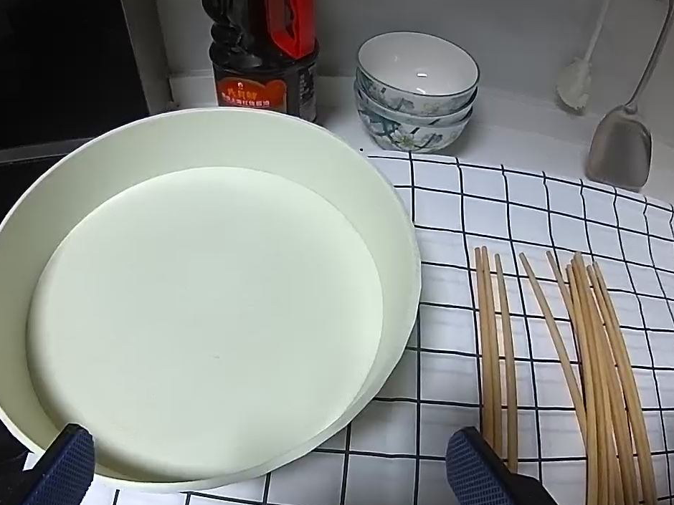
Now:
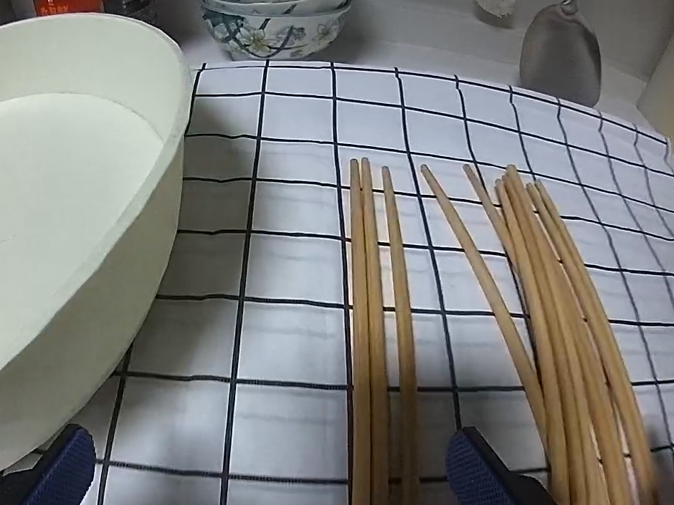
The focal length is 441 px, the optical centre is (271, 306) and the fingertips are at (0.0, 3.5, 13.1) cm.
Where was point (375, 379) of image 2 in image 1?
[495, 401]
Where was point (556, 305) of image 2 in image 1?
[598, 356]
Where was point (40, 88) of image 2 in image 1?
[239, 163]
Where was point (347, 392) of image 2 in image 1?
[479, 409]
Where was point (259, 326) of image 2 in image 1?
[428, 368]
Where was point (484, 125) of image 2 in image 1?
[561, 215]
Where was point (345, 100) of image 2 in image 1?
[469, 196]
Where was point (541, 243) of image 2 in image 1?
[593, 312]
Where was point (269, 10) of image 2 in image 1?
[420, 121]
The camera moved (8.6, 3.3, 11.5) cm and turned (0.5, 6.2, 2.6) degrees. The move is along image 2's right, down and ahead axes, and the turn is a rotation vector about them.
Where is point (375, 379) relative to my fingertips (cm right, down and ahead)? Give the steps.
Match in image 1: (495, 401)
Lens distortion: too large to triangulate
Estimated depth: about 17.7 cm
Right of the camera = (x - centre x) * depth / focal length = (375 - 271) * 17.7 / 441 = 4.2 cm
Down from the camera = (y - centre y) * depth / focal length = (379 - 306) * 17.7 / 441 = 2.9 cm
Offset = (right, down, depth) - fingertips = (4.2, 2.9, 17.7) - (0.0, 3.5, 13.1) = (4.2, -0.6, 4.6) cm
Would closing now pinch that exact spot? no
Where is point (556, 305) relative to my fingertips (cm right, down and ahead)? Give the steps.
Match in image 1: (598, 356)
Lens distortion: too large to triangulate
Estimated depth: about 19.2 cm
Right of the camera: about 14.6 cm
Down from the camera: about 0.0 cm
Offset = (right, down, depth) - fingertips = (14.6, 0.0, 19.2) - (0.0, 3.5, 13.1) = (14.6, -3.5, 6.1) cm
Would closing now pinch that exact spot? no
